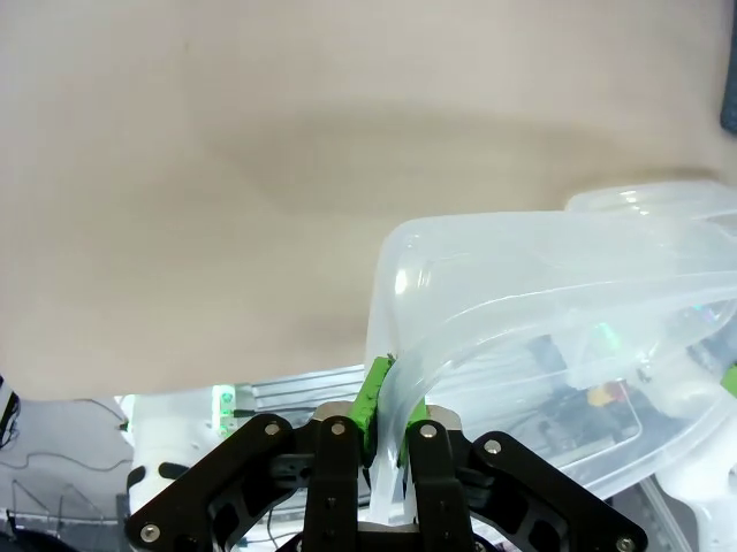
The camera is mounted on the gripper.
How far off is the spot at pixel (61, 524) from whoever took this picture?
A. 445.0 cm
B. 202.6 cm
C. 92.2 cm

B.

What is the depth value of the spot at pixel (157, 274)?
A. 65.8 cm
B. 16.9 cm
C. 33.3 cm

C.

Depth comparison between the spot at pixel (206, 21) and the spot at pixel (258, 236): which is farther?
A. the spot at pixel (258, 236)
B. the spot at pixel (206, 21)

A.

